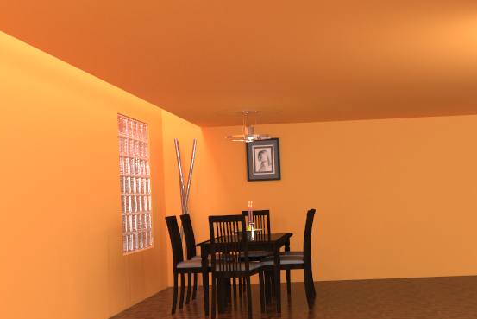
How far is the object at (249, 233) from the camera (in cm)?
665.2
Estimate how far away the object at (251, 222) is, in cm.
638.8
